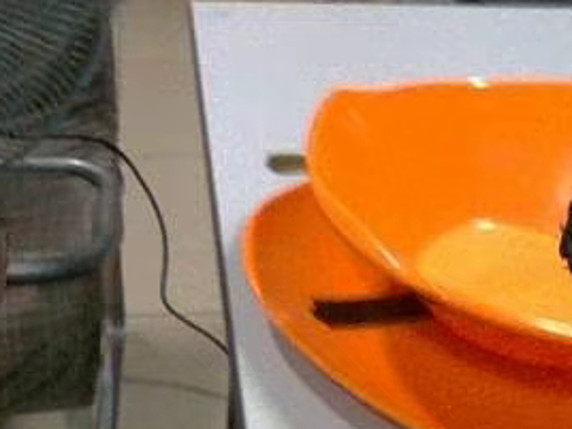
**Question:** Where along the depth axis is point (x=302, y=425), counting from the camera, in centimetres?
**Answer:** Approximately 28 centimetres.

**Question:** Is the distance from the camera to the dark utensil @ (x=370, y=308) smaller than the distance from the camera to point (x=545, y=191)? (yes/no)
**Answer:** Yes.

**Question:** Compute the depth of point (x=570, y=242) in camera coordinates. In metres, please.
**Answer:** Approximately 0.10 metres.

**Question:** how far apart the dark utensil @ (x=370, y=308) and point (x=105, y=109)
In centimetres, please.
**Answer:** Approximately 79 centimetres.

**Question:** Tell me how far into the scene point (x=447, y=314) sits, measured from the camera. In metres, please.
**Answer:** Approximately 0.30 metres.

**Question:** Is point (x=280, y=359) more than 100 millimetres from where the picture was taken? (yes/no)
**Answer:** Yes.

